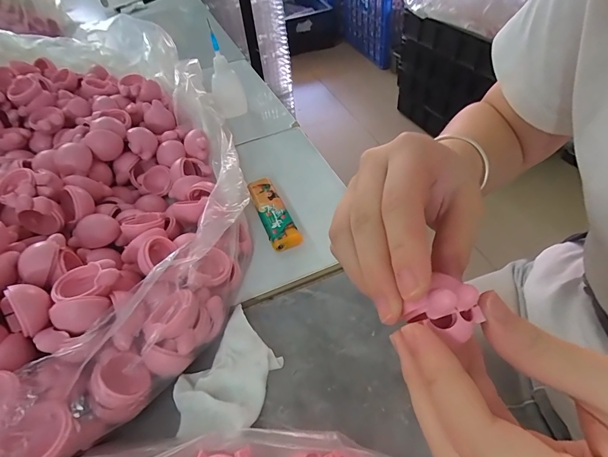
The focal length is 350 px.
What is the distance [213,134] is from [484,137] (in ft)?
0.874

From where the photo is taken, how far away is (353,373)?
0.686 ft

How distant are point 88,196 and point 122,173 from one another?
55 millimetres

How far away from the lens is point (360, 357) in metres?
0.215

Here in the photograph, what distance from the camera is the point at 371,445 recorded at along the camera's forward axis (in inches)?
7.22

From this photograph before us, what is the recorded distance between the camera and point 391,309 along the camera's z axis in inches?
5.77

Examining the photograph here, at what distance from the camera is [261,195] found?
11.97 inches

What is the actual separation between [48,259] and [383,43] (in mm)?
2367

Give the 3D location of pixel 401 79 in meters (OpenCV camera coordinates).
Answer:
(0.476, -0.730, 1.728)

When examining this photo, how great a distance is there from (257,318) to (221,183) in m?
0.111

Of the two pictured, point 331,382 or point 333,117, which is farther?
point 333,117

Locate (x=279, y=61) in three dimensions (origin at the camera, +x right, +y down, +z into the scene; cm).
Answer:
(-11.9, -81.4, 172.4)

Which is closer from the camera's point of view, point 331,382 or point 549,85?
point 331,382

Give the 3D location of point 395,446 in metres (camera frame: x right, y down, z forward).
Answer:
(0.047, 0.112, 0.183)

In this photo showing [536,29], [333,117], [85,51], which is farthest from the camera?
[333,117]

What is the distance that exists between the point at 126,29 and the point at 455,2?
1267 millimetres

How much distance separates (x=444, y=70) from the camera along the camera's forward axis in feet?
4.788

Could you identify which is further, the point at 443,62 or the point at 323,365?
the point at 443,62

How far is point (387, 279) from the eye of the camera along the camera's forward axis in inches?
5.89

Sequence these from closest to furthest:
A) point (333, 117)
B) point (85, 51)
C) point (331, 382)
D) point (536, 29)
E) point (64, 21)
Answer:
1. point (331, 382)
2. point (536, 29)
3. point (85, 51)
4. point (64, 21)
5. point (333, 117)

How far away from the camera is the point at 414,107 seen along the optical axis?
171.7 centimetres

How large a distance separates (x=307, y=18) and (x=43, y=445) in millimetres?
2785

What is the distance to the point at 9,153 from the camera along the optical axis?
324 mm
